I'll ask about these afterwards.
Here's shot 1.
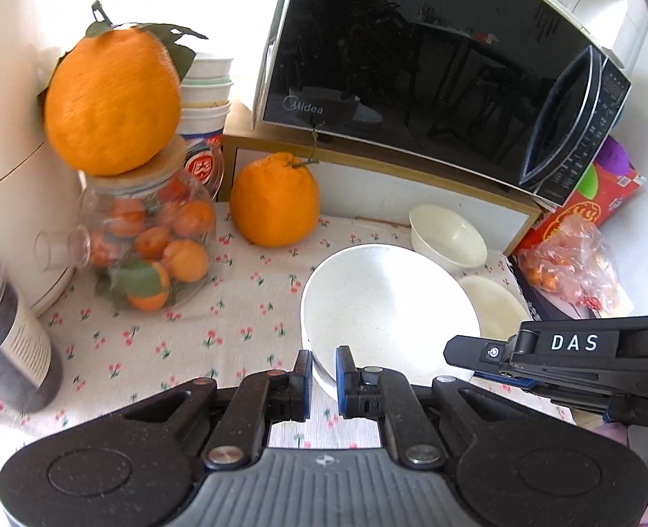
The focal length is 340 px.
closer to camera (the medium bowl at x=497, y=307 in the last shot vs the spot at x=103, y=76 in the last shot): the spot at x=103, y=76 in the last shot
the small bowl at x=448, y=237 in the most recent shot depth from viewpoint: 44 cm
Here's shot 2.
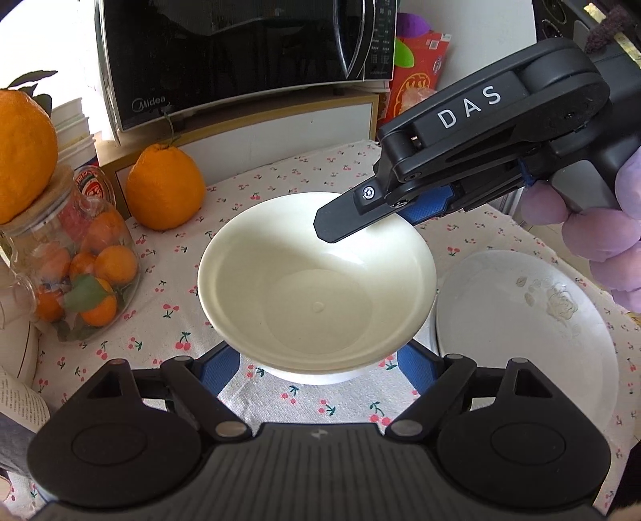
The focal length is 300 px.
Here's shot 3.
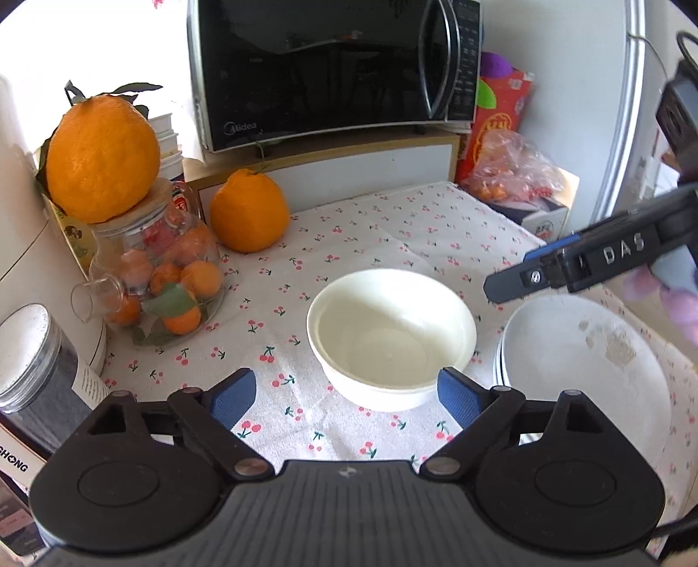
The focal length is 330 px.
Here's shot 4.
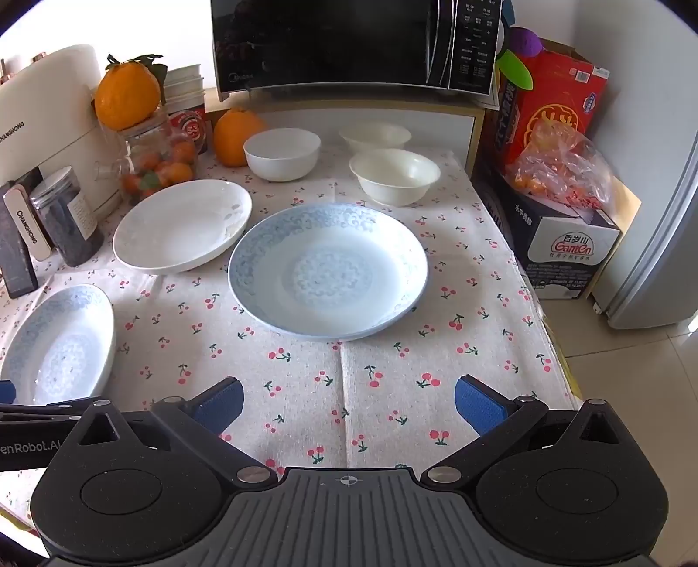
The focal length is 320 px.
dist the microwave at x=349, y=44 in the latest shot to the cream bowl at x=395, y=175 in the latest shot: 23 cm
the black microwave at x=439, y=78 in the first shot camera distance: 29 cm
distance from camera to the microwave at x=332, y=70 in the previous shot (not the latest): 34 cm
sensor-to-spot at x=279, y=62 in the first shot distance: 27 cm
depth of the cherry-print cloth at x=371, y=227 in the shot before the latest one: 43 cm
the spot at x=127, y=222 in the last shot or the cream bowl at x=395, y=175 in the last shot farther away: the cream bowl at x=395, y=175 in the last shot
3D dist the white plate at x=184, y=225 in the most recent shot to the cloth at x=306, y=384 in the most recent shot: 27 cm
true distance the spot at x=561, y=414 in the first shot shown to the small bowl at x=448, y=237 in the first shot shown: 28 cm
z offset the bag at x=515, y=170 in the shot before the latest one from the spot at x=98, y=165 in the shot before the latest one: 51 cm
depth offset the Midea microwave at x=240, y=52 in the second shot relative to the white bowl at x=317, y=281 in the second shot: 12 cm
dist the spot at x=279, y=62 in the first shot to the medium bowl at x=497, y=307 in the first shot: 36 cm
